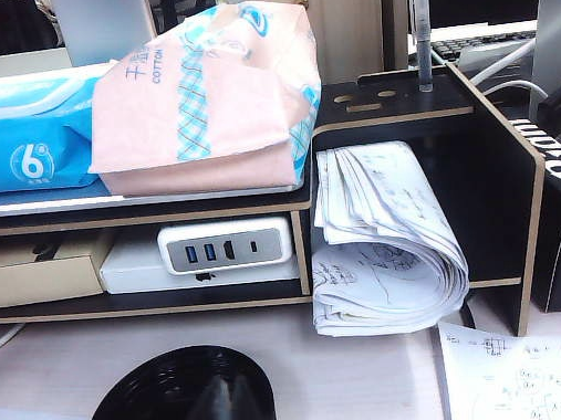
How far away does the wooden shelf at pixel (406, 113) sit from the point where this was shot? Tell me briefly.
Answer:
Depth: 0.367 m.
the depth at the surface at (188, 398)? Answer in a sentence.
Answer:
The depth is 0.301 m.
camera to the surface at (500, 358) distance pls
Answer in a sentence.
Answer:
Its depth is about 0.303 m.
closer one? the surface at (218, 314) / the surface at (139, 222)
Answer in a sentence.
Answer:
That would be the surface at (139, 222).
